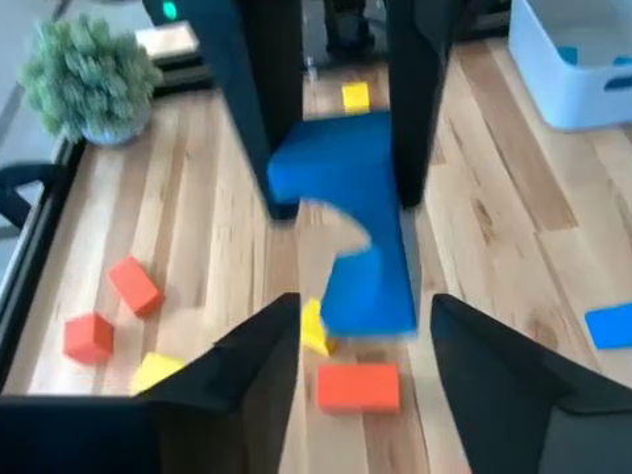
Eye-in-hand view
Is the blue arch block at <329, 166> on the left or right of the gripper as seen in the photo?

Left

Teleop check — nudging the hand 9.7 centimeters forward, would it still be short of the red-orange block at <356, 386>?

Yes

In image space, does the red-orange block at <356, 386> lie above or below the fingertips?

Below

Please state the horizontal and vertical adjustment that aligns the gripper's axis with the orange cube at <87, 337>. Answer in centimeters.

Left: 22.5 centimeters / down: 14.8 centimeters

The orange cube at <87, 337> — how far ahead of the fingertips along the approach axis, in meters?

0.219 meters

